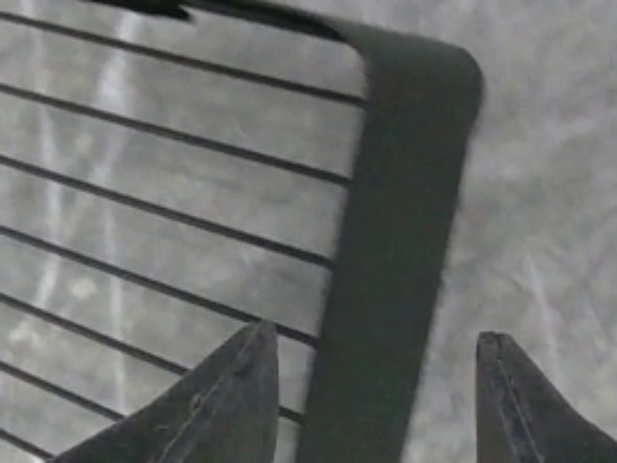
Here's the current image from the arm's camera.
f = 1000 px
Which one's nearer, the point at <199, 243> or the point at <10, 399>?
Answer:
the point at <199, 243>
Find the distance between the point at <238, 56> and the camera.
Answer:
roughly 25.3 cm
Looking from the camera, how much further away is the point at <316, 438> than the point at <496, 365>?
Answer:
roughly 11.8 cm
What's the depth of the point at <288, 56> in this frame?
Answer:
roughly 24.5 cm
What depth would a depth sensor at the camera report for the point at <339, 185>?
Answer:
roughly 23.9 cm
